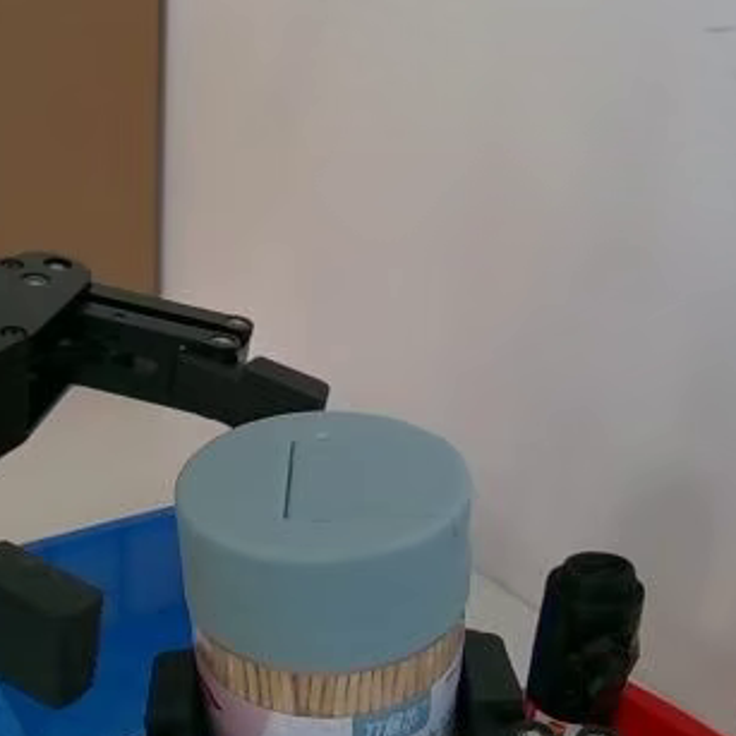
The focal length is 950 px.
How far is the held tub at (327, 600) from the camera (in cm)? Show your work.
Actual span: about 4.0 cm
Edges: (196, 655), (462, 633)
Apparent span = sqrt((462 - 196)^2 + (655 - 633)^2) = 267 px
Distance = focal length * actual span / apparent span = 950 * 4.0 / 267 = 14.2 cm
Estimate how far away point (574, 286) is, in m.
0.56
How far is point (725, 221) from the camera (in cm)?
48.3
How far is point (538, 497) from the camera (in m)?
0.62
